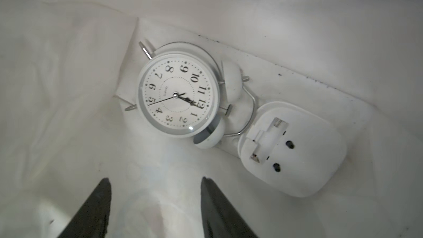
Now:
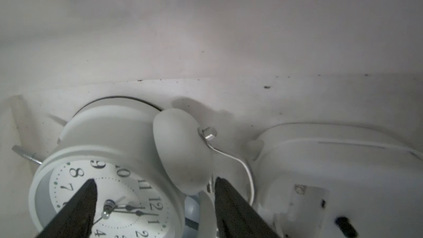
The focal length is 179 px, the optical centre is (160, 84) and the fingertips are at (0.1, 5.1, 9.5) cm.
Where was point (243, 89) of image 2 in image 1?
[267, 70]
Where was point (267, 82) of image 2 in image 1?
[281, 72]
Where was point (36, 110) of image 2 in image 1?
[140, 33]
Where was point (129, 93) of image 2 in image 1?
[205, 47]
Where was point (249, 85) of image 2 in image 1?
[272, 70]
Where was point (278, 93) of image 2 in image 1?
[284, 80]
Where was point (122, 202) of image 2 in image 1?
[183, 96]
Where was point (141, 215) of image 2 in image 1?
[191, 105]
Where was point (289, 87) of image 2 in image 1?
[291, 78]
